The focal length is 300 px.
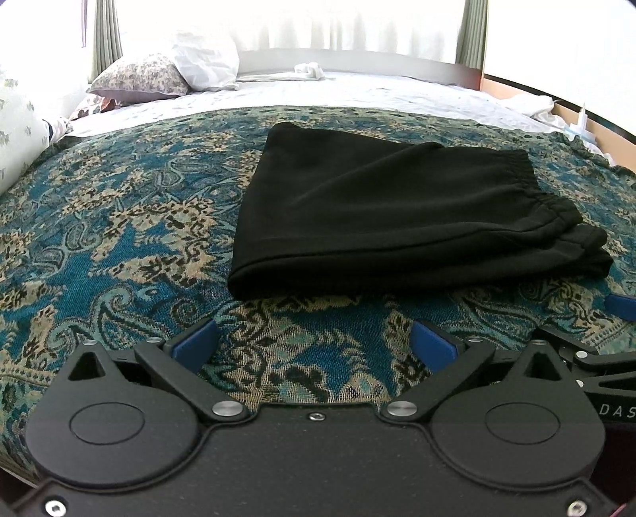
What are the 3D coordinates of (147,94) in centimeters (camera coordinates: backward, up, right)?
(-83.9, 56.4, -61.1)

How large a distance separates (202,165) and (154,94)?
0.83 metres

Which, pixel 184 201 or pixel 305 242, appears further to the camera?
pixel 184 201

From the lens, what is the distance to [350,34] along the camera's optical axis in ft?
4.41

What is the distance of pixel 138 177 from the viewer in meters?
0.30

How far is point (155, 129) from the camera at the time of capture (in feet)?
1.59

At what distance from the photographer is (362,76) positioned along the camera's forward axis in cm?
127.2

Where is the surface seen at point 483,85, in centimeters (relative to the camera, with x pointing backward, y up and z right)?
(-138.7, 99.9, 100.7)

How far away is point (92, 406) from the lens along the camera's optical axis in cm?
4.9

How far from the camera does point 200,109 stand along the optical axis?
2.001ft

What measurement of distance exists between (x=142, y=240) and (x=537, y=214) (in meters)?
0.33

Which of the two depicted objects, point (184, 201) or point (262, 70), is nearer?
point (184, 201)

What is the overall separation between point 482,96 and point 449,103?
550mm

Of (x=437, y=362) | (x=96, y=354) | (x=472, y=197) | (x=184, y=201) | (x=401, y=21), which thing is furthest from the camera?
(x=401, y=21)

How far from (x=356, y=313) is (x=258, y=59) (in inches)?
65.22

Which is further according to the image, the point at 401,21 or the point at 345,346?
the point at 401,21

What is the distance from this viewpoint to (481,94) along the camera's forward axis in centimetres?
122.6

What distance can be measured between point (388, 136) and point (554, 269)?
12.84 inches

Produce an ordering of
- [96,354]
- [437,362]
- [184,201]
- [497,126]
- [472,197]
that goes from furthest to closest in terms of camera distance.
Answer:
[497,126], [184,201], [472,197], [437,362], [96,354]

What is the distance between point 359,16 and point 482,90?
2.798 feet

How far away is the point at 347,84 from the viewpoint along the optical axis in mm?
996

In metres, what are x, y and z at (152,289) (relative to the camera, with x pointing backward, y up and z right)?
(-0.164, -0.024, -0.102)

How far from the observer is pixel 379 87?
3.156 feet
